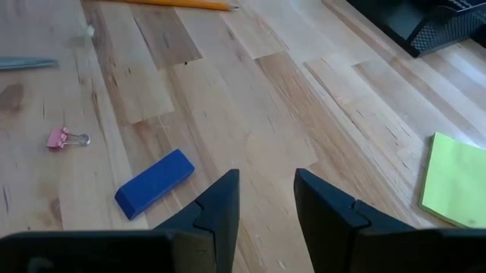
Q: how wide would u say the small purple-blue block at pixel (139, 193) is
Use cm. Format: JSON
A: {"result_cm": 2.0}
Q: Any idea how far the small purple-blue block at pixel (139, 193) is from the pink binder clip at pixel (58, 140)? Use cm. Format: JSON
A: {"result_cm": 7.3}
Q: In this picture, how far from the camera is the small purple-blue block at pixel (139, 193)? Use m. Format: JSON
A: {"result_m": 0.153}
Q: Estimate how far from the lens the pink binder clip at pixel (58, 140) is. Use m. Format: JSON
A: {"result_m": 0.169}
